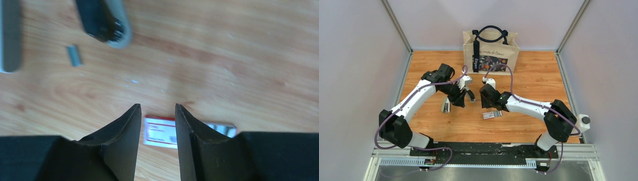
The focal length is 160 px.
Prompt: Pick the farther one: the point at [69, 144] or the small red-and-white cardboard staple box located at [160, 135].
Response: The small red-and-white cardboard staple box located at [160, 135].

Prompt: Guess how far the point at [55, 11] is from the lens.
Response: 215 mm.

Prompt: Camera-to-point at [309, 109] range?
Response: 188 mm.

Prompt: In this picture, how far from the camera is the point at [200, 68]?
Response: 199 mm.

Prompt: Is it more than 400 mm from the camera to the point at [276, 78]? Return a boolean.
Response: False

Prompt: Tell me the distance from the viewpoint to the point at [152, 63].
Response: 207 mm.

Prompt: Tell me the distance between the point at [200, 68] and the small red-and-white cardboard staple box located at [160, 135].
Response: 101 mm.

